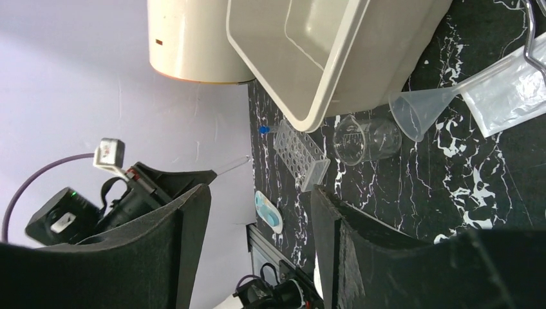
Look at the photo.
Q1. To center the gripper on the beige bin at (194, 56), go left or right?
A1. Left.

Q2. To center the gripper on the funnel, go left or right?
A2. Right.

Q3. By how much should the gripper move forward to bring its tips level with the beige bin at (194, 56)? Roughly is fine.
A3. 40 centimeters.

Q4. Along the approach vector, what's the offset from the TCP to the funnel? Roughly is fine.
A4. 14 centimeters.

